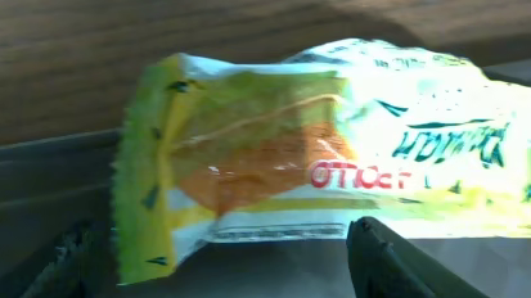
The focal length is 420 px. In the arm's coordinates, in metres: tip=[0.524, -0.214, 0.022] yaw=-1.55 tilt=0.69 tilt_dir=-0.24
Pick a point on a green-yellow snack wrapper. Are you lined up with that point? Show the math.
Green-yellow snack wrapper: at (368, 129)
Spot straight below the gripper: (214, 238)
Offset right in the image ≈ 0.041 m
Offset up in the image ≈ 0.027 m
Image right, in the arm's axes = (cos(yaw), sin(yaw)) = (cos(-1.55), sin(-1.55)) = (0.021, -1.000)
Image up, in the arm's axes = (-sin(yaw), cos(yaw)) = (1.000, 0.021)
Move = offset right × image right + offset up × image up = 0.041 × (0.021, -1.000) + 0.027 × (1.000, 0.021) = (0.028, -0.040) m
Goal = tip + move = (0.524, -0.214) + (0.028, -0.040) = (0.552, -0.254) m
Distance to move = √(0.028² + (-0.040)²) = 0.049 m
Lined up (within 0.02 m)? 0.049 ≥ 0.02, so no
